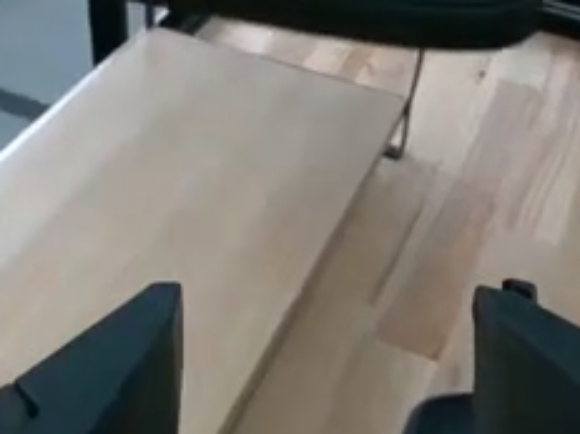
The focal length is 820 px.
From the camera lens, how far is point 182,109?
530 millimetres

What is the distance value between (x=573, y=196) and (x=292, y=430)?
26.7 centimetres

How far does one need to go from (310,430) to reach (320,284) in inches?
3.82

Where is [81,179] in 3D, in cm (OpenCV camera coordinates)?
(-12.4, -2.3, 47.9)

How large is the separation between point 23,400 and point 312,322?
396mm

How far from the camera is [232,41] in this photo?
0.68m

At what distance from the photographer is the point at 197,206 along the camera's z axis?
467 millimetres

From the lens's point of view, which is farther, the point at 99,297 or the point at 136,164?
the point at 136,164

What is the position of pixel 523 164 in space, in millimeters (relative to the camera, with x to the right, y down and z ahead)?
(164, -38, 578)

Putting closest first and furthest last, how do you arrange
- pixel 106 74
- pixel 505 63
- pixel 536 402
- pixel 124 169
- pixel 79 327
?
pixel 536 402, pixel 79 327, pixel 124 169, pixel 106 74, pixel 505 63

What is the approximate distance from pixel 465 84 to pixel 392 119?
5.54 inches

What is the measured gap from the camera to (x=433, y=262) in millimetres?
503

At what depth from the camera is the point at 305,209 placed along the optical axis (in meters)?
0.47

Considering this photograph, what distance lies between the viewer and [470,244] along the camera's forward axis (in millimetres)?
516

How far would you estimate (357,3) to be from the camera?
0.33m

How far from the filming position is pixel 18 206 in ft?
1.51

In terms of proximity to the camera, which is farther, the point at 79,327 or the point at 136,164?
the point at 136,164

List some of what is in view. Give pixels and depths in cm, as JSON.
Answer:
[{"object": "board", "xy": [139, 204], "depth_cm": 46.7}]
